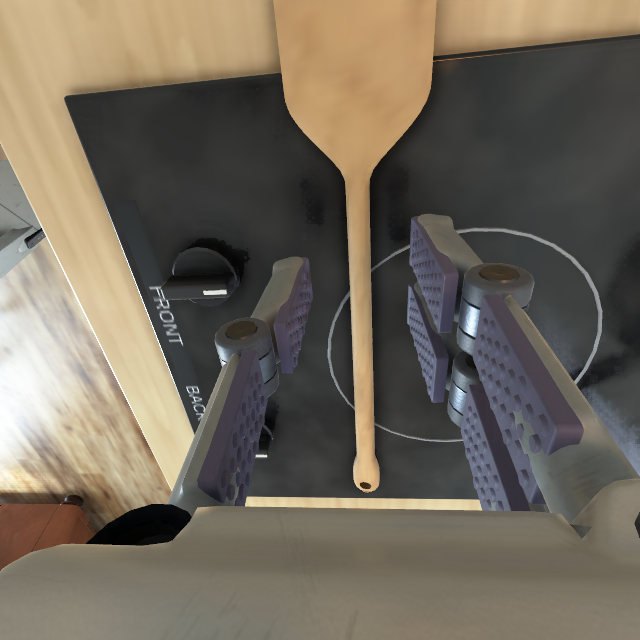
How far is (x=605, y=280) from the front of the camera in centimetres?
18.6

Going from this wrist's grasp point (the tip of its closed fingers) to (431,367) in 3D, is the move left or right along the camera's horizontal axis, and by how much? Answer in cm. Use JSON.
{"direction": "right", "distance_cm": 1.9}

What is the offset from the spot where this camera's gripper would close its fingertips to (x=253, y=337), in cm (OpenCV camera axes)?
(-3.1, 1.2, -3.3)

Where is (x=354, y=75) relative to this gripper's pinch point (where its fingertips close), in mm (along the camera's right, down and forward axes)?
(-1, -85, 12)

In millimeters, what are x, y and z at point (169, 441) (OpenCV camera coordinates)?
(-116, 94, 286)

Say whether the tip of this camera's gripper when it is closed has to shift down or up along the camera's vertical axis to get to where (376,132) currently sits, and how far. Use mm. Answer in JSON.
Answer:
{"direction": "up", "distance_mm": 68}

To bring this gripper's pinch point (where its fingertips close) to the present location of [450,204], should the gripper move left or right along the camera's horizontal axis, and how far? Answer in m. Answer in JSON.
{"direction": "right", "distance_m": 0.046}

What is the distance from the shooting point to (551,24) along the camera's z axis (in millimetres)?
140

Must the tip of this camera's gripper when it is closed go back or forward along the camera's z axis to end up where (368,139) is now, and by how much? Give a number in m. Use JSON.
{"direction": "forward", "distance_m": 0.022}

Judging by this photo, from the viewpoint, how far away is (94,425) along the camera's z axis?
1.67 m

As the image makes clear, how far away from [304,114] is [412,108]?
0.04m

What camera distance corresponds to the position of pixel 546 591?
0.03 m

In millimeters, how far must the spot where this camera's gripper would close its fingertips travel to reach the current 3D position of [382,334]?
87

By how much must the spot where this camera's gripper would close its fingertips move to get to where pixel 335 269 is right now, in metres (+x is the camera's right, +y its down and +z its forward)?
(-0.006, -0.019, 0.063)

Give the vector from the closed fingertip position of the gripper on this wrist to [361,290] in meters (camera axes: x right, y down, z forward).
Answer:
(0.007, -0.007, 0.056)

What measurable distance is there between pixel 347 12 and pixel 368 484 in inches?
10.80

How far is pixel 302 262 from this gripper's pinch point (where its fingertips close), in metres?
0.03

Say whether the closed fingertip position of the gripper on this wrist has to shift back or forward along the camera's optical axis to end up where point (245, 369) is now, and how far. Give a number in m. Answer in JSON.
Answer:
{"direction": "back", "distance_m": 0.043}

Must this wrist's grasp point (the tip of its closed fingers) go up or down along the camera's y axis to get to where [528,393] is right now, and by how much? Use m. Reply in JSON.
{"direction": "down", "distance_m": 0.019}
